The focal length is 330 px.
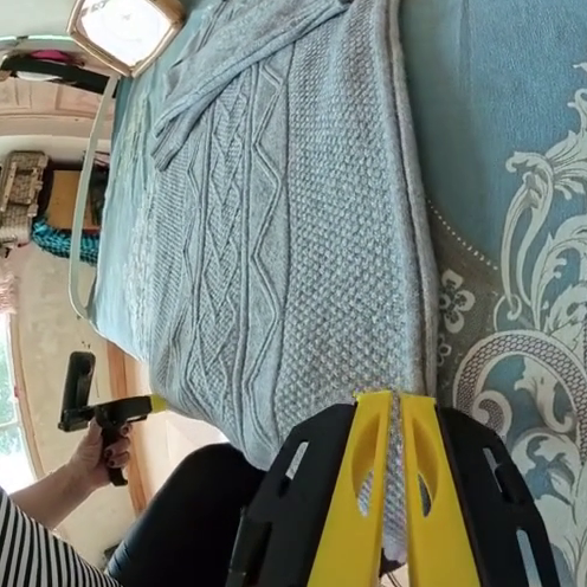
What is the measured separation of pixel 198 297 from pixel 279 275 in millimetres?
182

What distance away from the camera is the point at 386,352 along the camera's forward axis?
22.5 centimetres

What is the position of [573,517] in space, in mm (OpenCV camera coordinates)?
(162, 124, 113)

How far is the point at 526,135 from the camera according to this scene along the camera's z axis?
0.182 meters

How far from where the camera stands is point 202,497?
0.474m

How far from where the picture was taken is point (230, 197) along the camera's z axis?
44.1 centimetres

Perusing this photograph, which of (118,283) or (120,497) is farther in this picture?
(120,497)

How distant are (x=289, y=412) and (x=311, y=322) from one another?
0.081m

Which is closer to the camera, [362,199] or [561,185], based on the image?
[561,185]

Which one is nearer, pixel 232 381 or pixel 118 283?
pixel 232 381

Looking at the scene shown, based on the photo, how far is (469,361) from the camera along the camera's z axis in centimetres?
19.2

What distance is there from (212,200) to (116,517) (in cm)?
434.1

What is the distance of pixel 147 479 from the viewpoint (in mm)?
3308

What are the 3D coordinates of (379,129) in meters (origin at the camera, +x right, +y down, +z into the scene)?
(0.057, -0.131, 0.250)

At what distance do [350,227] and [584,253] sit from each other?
0.555 ft

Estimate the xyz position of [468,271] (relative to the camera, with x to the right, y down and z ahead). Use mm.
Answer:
(113, -20, 204)

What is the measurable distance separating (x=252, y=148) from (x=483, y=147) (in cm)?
27.3

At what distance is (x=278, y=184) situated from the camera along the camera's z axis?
13.96 inches

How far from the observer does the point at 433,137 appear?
237mm

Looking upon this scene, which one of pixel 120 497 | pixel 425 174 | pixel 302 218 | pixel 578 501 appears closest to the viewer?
pixel 578 501

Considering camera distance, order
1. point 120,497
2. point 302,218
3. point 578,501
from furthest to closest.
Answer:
point 120,497
point 302,218
point 578,501

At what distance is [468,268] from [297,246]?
16.1 cm

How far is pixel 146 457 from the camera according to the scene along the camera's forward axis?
126.30 inches
